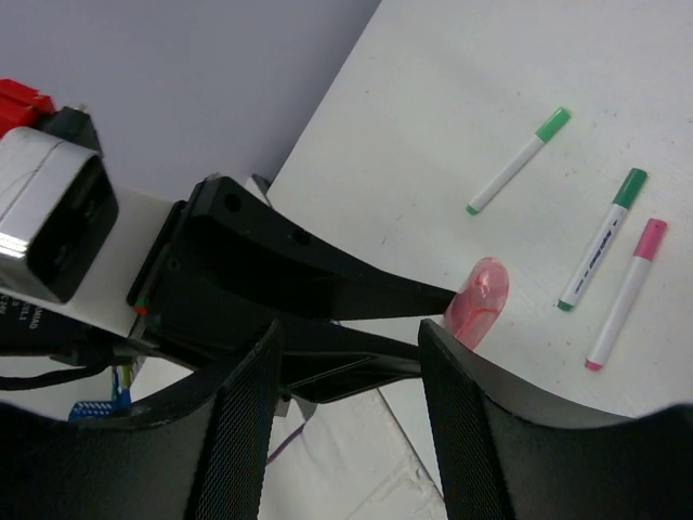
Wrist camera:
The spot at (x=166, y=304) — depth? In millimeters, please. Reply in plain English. Its depth is about 148mm.
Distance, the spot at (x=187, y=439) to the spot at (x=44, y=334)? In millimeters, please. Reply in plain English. Close to 167mm.
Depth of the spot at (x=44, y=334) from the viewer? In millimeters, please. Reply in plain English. It's roughly 188mm from the lens.
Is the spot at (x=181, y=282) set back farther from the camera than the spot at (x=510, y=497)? Yes
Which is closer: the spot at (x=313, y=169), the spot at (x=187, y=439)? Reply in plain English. The closer one is the spot at (x=187, y=439).
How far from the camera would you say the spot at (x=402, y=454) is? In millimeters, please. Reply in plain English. I'd say 438mm.
